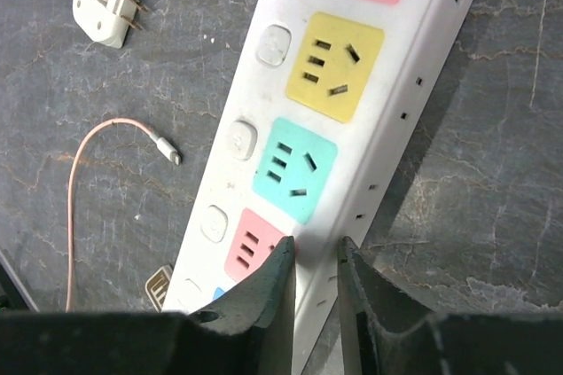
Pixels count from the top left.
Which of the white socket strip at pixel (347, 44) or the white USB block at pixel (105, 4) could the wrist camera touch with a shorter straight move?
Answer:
the white socket strip
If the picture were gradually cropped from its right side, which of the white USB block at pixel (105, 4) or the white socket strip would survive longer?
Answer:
the white USB block
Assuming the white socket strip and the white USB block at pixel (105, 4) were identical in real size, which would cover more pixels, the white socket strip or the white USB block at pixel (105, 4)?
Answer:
the white socket strip
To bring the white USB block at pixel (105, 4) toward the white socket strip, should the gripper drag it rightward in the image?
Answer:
yes
